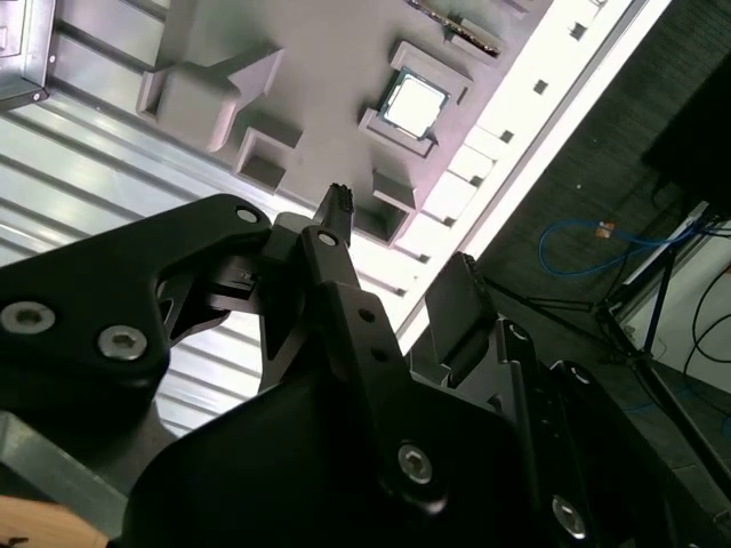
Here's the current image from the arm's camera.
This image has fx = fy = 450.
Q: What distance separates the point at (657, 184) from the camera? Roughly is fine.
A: about 1.23 m
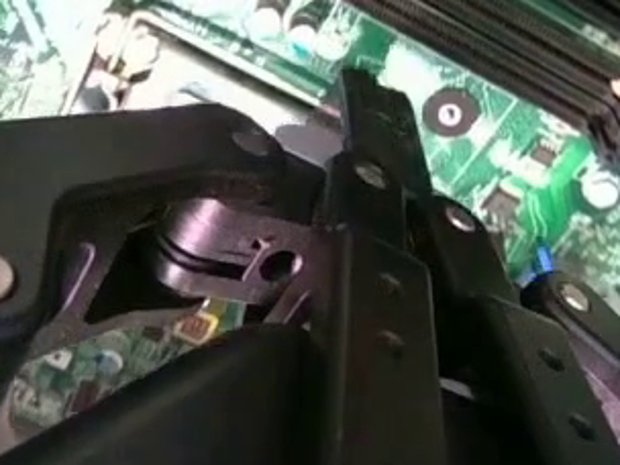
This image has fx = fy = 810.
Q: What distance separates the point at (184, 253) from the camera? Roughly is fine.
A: about 0.11 m
